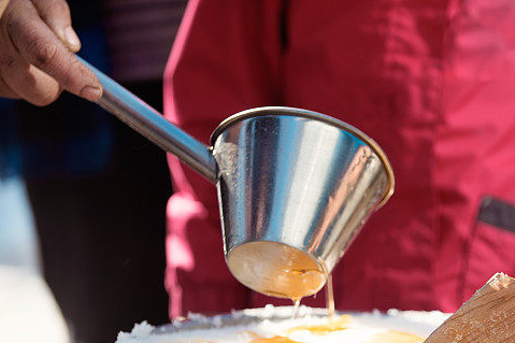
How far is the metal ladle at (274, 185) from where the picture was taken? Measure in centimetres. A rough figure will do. 95
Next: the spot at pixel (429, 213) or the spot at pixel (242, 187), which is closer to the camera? spot at pixel (242, 187)
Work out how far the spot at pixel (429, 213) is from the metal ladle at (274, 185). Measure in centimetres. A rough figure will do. 32
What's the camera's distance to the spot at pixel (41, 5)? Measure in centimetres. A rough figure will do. 96
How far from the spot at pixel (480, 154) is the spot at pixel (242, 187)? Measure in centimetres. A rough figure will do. 36
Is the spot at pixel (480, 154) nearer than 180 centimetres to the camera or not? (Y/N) Y
